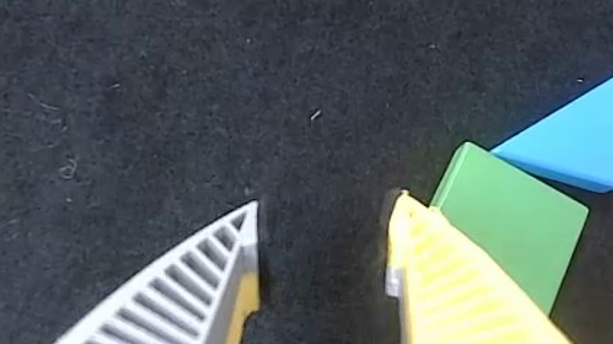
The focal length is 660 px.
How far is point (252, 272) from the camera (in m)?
0.119
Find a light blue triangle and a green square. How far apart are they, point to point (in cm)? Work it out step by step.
Light blue triangle: pixel (578, 140), depth ~ 17.3 cm
Green square: pixel (514, 219), depth ~ 15.9 cm
Difference across the image ~ 2.8 cm
Depth difference = 17.3 - 15.9 = 1.4 cm
Total distance = sqrt(difference across the image**2 + depth difference**2) = sqrt(2.8**2 + 1.4**2) = 3.1 cm
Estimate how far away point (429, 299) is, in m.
0.107
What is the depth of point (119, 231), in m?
0.157
